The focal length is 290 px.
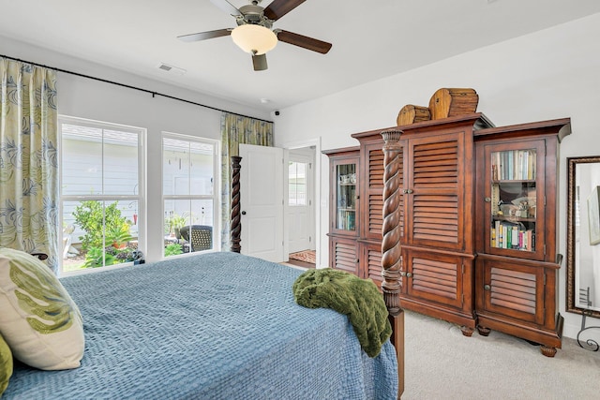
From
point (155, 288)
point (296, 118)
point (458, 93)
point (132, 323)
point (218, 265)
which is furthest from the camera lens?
point (296, 118)

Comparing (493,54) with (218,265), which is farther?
(493,54)

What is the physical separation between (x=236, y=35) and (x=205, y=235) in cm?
316

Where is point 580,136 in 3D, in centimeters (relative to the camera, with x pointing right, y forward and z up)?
(239, 243, 54)

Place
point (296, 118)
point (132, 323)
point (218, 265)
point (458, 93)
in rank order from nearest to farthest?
1. point (132, 323)
2. point (218, 265)
3. point (458, 93)
4. point (296, 118)

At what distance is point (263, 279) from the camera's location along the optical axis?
179 centimetres

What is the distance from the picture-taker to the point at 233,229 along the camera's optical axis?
2.79 meters

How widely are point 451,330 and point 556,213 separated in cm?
130

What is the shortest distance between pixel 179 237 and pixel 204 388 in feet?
11.8

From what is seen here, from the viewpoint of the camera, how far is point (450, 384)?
6.11 feet

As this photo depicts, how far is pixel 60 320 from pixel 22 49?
11.1 ft

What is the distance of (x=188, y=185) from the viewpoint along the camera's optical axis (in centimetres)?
420

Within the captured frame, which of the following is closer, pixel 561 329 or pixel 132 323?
pixel 132 323

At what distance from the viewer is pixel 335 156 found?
3.65m

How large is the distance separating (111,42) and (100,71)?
66 centimetres

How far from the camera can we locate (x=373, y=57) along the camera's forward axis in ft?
10.3

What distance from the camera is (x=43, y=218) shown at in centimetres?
288

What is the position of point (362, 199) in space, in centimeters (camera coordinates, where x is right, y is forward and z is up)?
(71, 326, 1)

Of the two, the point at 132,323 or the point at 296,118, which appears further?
the point at 296,118

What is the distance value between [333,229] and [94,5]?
10.4 ft

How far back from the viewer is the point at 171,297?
4.87 feet

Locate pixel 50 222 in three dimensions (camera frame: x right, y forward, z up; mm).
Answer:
(-2570, 2936, -231)

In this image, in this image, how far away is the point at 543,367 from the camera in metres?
2.03
